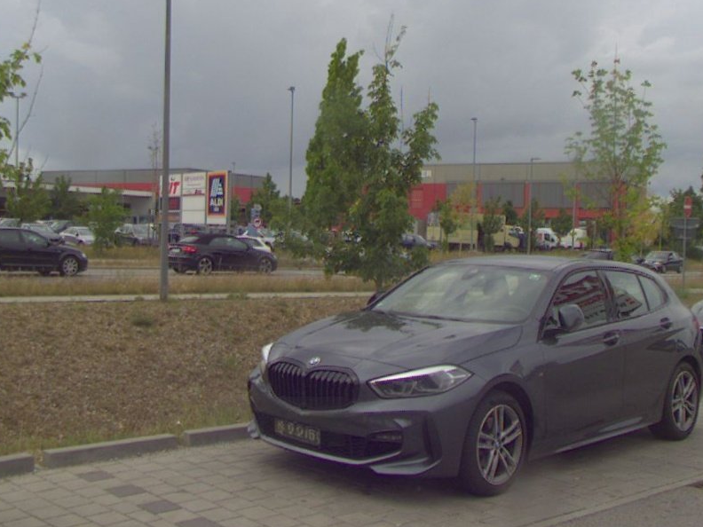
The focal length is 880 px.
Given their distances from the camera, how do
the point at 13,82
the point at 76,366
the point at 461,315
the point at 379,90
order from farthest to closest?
the point at 379,90, the point at 76,366, the point at 13,82, the point at 461,315

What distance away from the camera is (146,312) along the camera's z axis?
15297 mm

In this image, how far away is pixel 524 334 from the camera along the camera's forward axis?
5866 mm

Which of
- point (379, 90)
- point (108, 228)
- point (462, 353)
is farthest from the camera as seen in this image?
point (108, 228)

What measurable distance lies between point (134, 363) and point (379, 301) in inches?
316

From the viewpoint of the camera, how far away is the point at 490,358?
551 cm

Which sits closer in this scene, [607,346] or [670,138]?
[607,346]

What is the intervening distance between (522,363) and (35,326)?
1010cm

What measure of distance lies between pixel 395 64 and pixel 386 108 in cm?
110

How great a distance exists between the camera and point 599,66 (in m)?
19.0

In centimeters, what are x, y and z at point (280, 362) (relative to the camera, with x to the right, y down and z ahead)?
(-48, 63, 580)

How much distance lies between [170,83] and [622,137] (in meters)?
9.40

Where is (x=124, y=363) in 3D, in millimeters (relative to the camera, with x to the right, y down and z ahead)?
(-3644, 1543, 13825)

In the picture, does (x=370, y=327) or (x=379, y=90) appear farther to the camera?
(x=379, y=90)

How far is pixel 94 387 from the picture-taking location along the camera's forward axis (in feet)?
42.5

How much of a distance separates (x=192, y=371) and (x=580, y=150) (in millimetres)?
10187

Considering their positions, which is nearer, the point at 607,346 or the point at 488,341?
the point at 488,341

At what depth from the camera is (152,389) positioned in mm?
13477

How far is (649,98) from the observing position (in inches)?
759

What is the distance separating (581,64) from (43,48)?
12.7m

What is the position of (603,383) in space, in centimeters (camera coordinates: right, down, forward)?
(175, 81, 644)

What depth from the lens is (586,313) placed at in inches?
243

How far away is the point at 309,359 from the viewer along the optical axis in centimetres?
562
